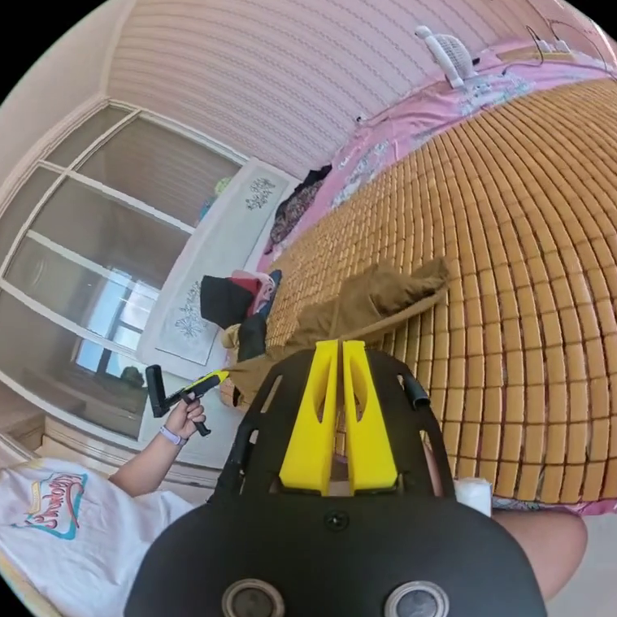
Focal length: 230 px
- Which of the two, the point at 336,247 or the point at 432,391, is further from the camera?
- The point at 336,247
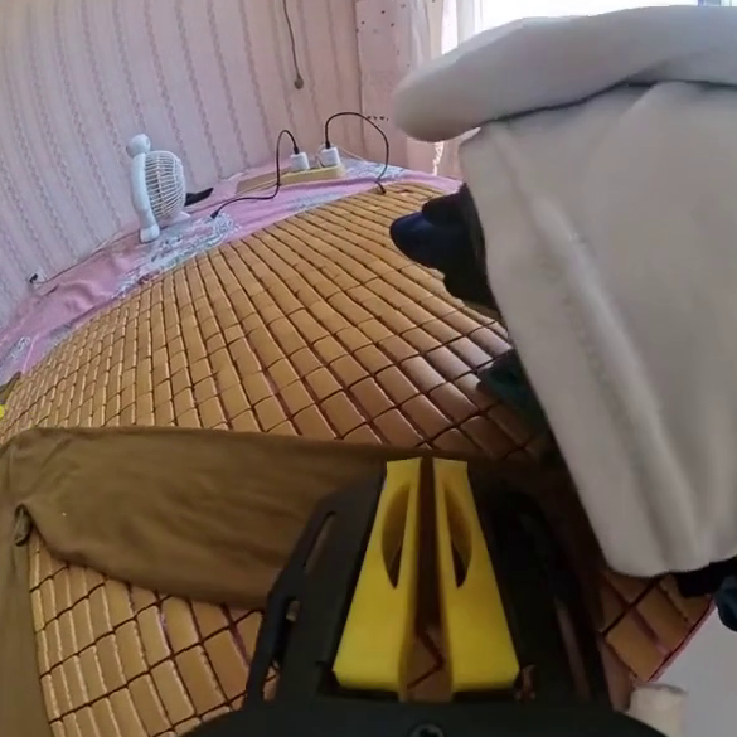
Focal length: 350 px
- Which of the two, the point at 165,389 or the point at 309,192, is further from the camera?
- The point at 309,192
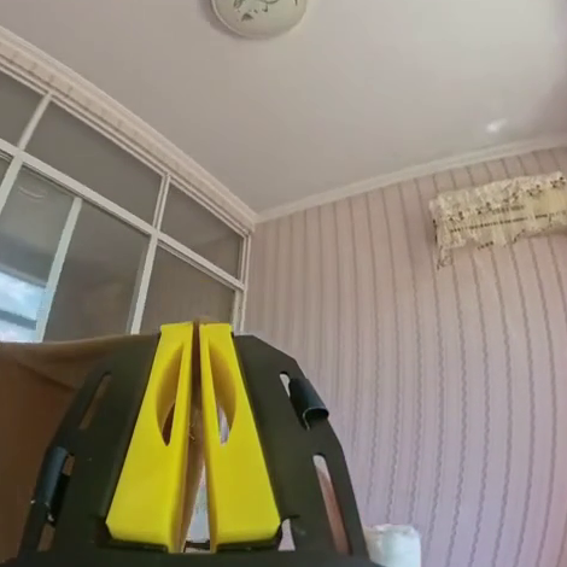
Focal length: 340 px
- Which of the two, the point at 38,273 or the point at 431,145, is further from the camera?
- The point at 431,145
